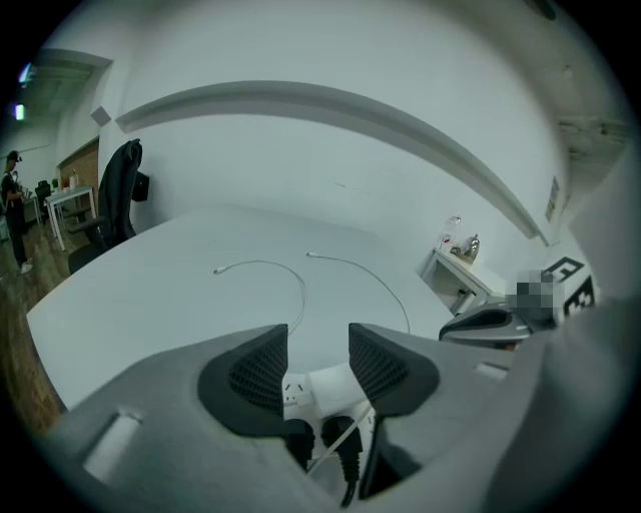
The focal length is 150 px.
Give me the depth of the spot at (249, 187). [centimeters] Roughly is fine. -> I'd estimate 91 centimeters.
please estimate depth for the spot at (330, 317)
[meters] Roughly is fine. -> It's roughly 0.27 meters from the lens.
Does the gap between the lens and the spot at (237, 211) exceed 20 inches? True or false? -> True.
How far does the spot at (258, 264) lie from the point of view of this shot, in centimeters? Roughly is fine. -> Around 37 centimeters.
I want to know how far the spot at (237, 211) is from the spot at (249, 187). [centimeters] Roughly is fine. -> approx 29 centimeters
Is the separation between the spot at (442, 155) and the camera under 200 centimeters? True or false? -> True.
